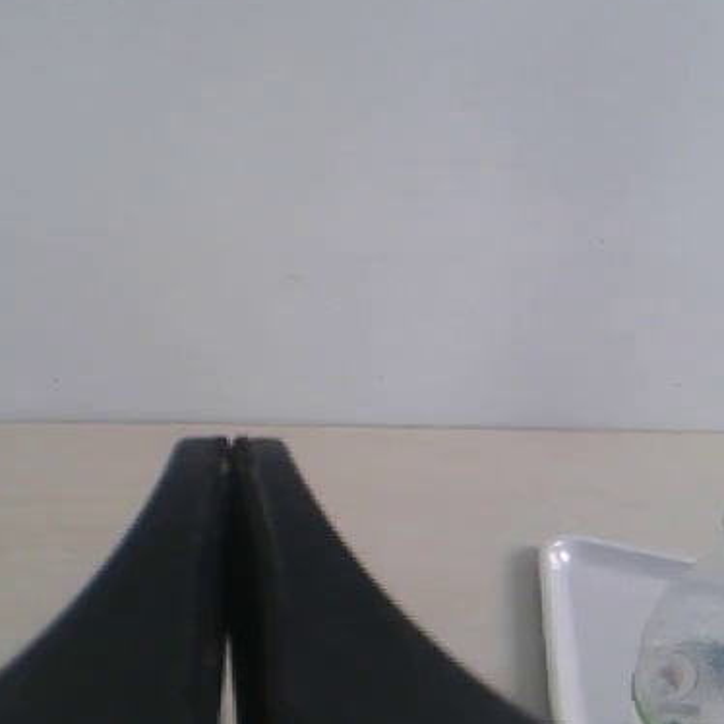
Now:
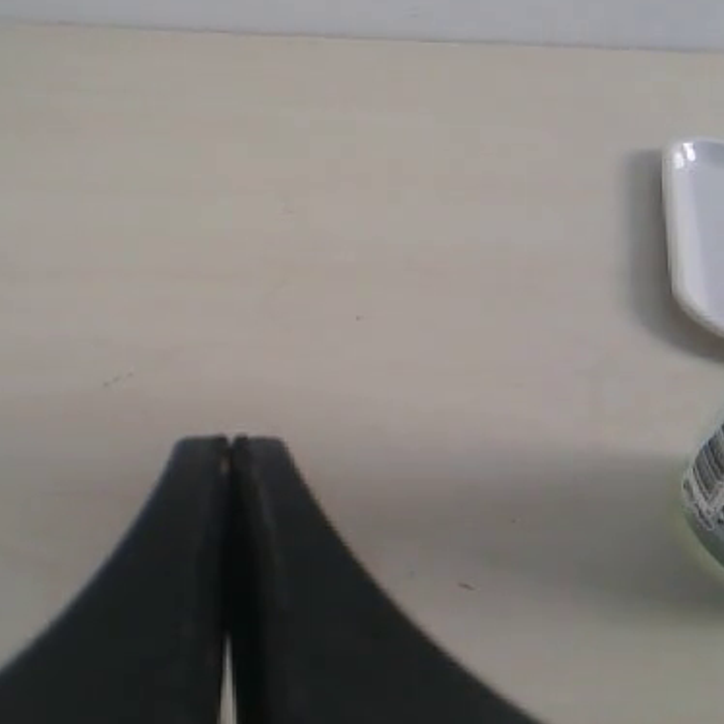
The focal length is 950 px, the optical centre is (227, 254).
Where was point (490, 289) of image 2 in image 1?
hidden
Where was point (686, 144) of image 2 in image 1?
[559, 543]
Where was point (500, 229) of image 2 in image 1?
hidden
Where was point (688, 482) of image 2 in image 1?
out of view
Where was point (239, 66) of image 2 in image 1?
[161, 461]
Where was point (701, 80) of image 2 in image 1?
[572, 463]
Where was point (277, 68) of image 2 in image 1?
hidden
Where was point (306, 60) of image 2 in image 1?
hidden
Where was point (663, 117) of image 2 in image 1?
[540, 506]
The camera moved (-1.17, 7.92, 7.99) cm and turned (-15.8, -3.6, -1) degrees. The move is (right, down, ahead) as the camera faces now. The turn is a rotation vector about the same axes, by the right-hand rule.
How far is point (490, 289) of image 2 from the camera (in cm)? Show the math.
In image 1: hidden, so can't triangulate
Depth ≈ 44.3 cm
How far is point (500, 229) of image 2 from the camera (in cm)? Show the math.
In image 1: hidden, so can't triangulate
Depth ≈ 48.4 cm
